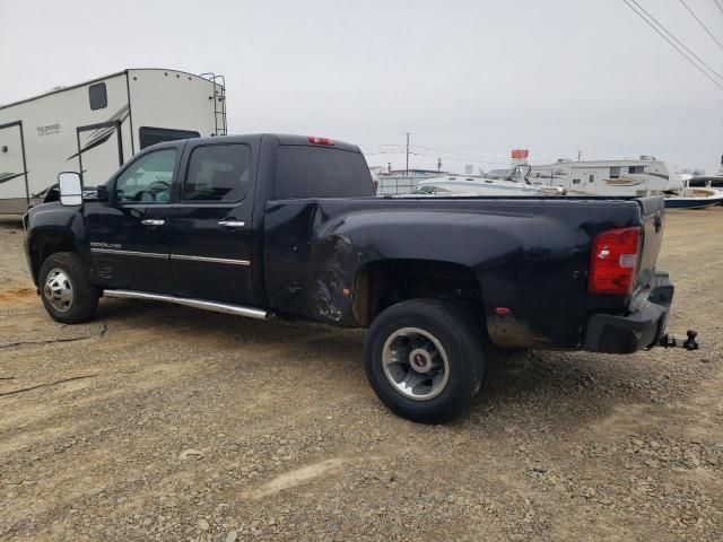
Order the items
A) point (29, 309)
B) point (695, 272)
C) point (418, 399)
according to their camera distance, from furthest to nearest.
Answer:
point (695, 272)
point (29, 309)
point (418, 399)

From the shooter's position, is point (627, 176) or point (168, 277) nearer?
point (168, 277)

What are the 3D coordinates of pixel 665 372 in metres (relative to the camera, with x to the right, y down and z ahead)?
(2.43, 0.81, 4.31)

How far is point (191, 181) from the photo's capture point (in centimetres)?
461

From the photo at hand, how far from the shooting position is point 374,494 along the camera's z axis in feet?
8.65

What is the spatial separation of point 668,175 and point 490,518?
3568 cm

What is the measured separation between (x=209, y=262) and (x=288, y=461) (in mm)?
2018

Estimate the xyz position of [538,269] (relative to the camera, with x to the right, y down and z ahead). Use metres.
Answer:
(0.96, -0.01, 2.94)

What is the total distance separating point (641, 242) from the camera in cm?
283

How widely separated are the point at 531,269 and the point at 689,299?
17.2ft

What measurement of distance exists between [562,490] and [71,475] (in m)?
2.47

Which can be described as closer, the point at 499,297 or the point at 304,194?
the point at 499,297

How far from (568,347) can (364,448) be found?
4.20 feet

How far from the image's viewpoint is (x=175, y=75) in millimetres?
10859

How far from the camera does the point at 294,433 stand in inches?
128

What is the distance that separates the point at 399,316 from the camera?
3.35 meters

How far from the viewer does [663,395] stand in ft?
12.7

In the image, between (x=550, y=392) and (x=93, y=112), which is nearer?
(x=550, y=392)

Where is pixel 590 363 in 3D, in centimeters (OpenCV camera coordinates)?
(190, 76, 449)

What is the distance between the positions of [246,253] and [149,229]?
1.22m

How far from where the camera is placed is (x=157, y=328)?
5535mm

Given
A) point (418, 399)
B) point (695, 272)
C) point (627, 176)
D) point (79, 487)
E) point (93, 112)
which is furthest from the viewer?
point (627, 176)

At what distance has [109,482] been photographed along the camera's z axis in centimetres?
270
